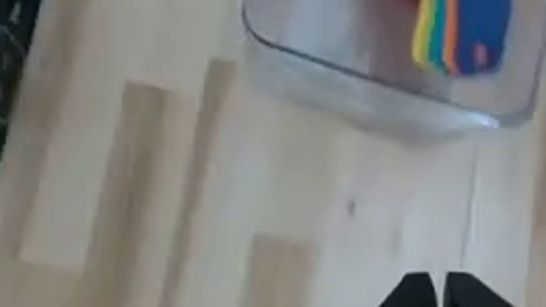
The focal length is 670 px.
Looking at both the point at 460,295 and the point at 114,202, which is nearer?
the point at 460,295

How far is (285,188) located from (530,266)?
155mm

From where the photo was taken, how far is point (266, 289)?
1.250ft

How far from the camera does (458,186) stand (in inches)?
15.77

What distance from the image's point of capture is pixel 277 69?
413 millimetres

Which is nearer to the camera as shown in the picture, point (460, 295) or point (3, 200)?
point (460, 295)

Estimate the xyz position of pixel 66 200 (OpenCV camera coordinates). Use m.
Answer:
(-0.108, 0.026, 0.381)

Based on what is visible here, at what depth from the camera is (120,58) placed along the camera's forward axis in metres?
0.40

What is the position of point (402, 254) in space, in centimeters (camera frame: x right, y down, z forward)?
(7.8, 6.0, 39.0)

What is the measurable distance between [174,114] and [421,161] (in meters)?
0.15

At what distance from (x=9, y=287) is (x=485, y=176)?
0.27 metres

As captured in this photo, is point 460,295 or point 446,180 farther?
point 446,180

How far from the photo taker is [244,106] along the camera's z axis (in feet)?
1.34

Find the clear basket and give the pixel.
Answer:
(308, 62)

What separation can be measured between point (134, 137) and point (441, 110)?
0.18m

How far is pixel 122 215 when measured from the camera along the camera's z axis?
0.38 m

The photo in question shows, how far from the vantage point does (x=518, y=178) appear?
1.315 ft

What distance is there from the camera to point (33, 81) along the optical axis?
0.39 metres
